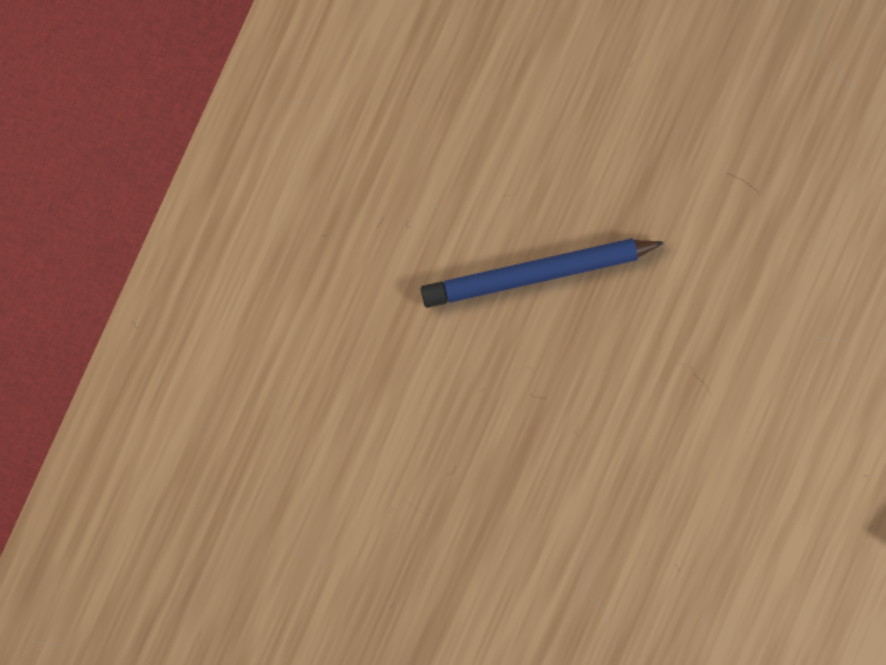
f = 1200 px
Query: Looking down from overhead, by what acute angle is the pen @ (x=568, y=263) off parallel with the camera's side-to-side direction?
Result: Approx. 13 degrees
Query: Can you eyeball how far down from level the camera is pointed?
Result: Approx. 88 degrees
